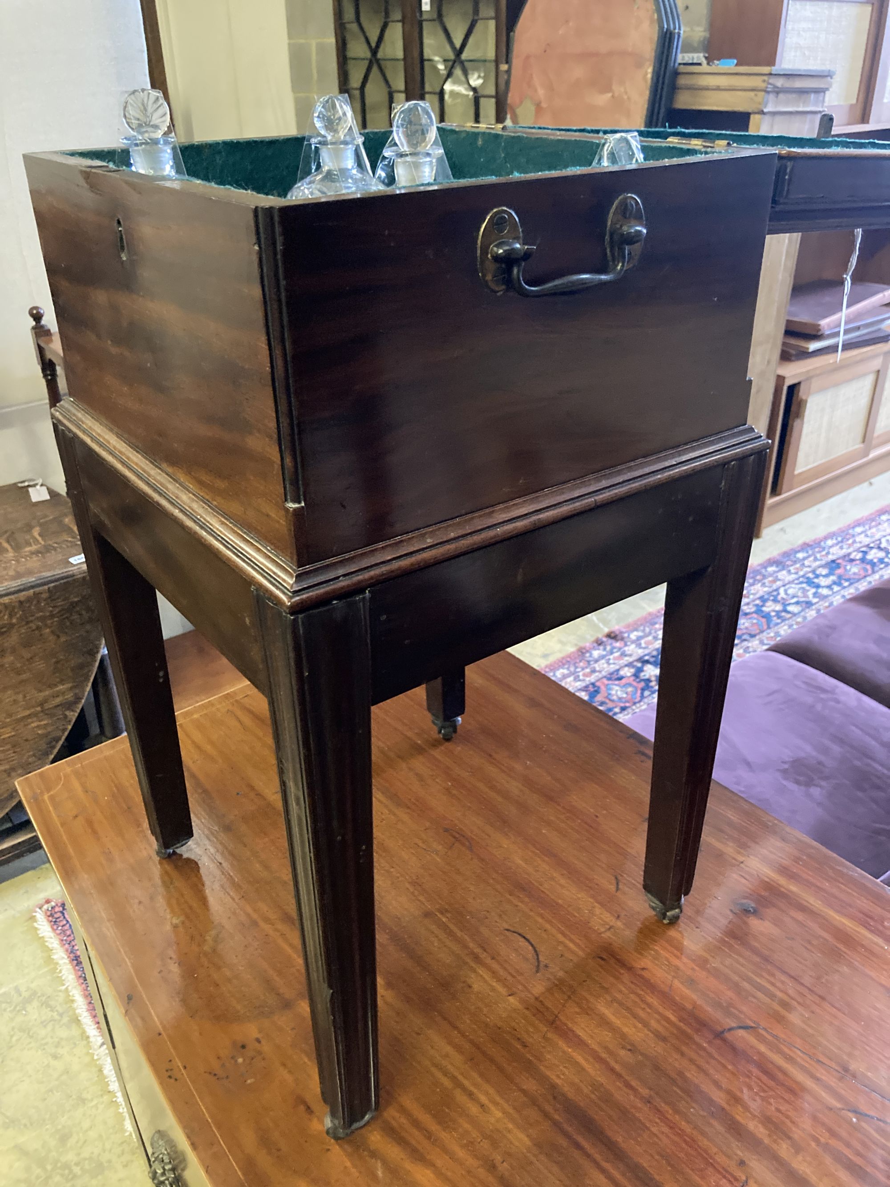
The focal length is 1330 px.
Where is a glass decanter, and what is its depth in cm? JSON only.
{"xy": [335, 155], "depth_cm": 109.5}
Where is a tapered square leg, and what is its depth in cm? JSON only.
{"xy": [328, 836], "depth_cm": 99.0}
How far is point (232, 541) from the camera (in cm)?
96.2
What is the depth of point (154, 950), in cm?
132.8
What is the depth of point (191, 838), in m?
1.475
